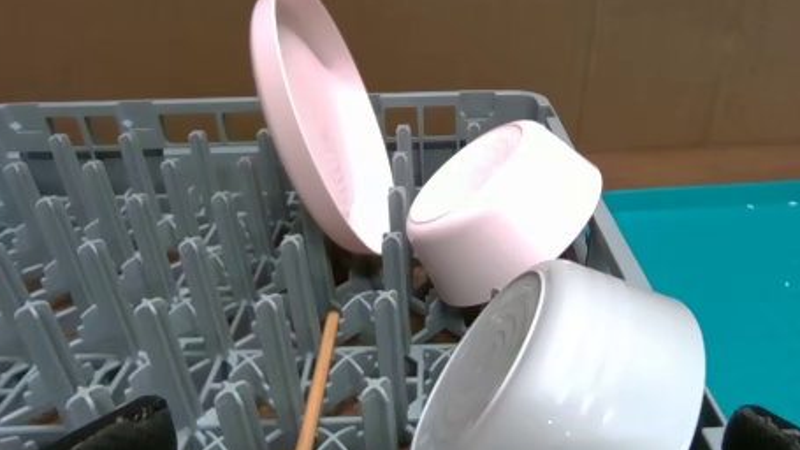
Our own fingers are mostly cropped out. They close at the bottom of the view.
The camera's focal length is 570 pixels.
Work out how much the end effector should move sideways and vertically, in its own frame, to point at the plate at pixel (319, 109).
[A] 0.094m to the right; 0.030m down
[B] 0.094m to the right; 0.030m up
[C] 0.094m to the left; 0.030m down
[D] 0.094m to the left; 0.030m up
C
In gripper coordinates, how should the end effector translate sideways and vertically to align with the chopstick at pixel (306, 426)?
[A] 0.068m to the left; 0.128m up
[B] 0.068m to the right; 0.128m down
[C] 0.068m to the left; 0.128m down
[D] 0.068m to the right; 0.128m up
C
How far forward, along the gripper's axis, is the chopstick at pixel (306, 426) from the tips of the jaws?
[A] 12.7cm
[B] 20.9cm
A
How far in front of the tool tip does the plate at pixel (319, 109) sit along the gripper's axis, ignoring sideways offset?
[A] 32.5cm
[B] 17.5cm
A
